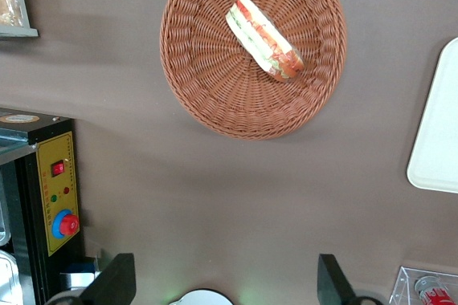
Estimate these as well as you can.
<question>Which way is the sandwich from the gripper, left or right?</question>
<answer>right</answer>
<question>Question for the scene: gripper goes 0.2 m ahead in its facing direction — is the basket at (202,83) still beyond it?</question>
<answer>yep</answer>
<question>To get the tool pointing straight at the basket, which way do I go and by how much?</question>
<answer>left: 0.075 m / up: 0.121 m</answer>
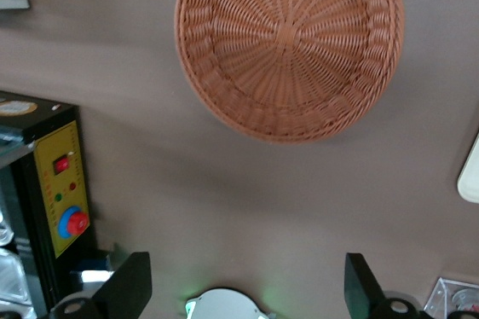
<question>Which way is the reddish-brown wicker basket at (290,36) from the gripper, left or right?</question>
<answer>right</answer>
<question>Question for the scene: gripper goes 0.2 m ahead in its facing direction — is the reddish-brown wicker basket still beyond it?</question>
<answer>yep</answer>
